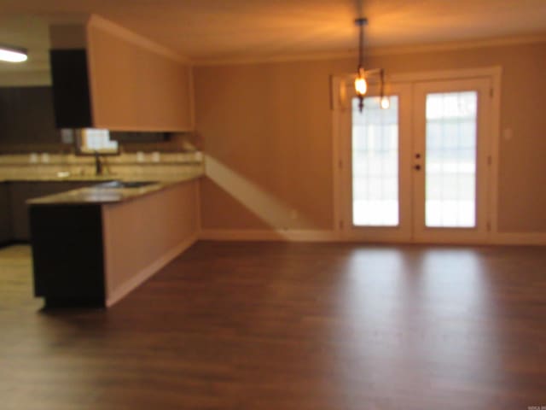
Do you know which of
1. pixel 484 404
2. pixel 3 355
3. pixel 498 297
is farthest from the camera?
pixel 498 297

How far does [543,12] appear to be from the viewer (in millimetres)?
4516

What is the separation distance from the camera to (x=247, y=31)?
4.88 meters

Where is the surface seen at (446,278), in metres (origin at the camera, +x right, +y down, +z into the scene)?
(1.70, 0.71, 4.79)

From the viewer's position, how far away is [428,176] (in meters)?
6.18

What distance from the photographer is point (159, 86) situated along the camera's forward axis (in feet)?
18.6

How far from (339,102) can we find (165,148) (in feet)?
8.00

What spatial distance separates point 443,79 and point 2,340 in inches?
211

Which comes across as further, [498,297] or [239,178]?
[239,178]

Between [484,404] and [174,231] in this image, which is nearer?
[484,404]

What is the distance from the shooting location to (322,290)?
451cm

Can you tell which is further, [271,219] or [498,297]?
[271,219]

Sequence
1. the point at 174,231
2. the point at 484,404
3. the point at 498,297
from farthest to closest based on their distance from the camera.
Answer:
the point at 174,231 → the point at 498,297 → the point at 484,404

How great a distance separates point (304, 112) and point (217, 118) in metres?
1.21

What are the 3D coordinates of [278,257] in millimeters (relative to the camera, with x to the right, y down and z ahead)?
(66, 624, 5812)

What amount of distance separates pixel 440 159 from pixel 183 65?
140 inches

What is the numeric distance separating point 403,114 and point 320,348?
3781mm

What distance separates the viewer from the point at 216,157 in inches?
268

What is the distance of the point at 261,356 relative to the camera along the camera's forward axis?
3193mm

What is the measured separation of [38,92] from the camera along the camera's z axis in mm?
6770

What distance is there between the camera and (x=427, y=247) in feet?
19.9

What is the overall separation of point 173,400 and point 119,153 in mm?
4779

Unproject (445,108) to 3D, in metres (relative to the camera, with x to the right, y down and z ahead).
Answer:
(2.14, -1.20, 6.05)
